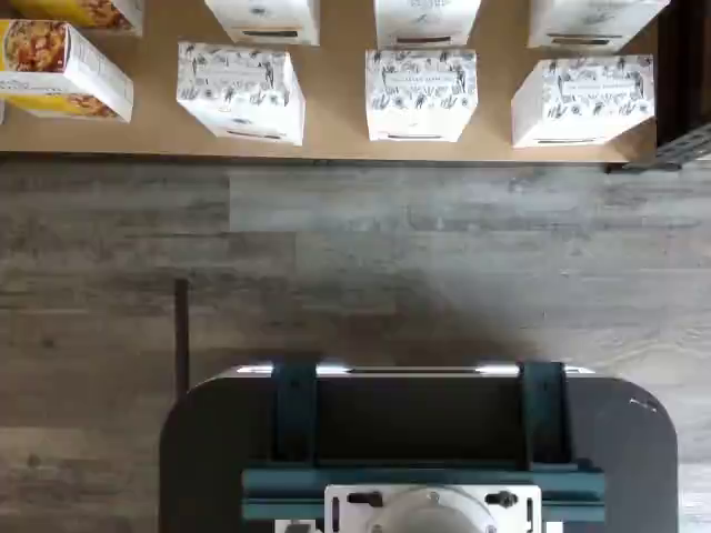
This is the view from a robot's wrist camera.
1. how far away is pixel x=148, y=353 from pixel x=169, y=259
a: 309 mm
b: 1416 mm
c: 662 mm
d: 144 mm
d
2. Is pixel x=224, y=33 nearer the camera than pixel x=613, y=59, or is it the reverse?
a: pixel x=613, y=59
b: pixel x=224, y=33
a
3. Estimate the true distance between pixel x=168, y=180 and pixel x=130, y=412.
a: 199 mm
b: 351 mm
c: 113 mm
d: 64 mm
b
4. Please report the distance between the lens and pixel x=148, y=353.
a: 5219 mm
b: 1005 mm
c: 1741 mm
d: 3014 mm
b
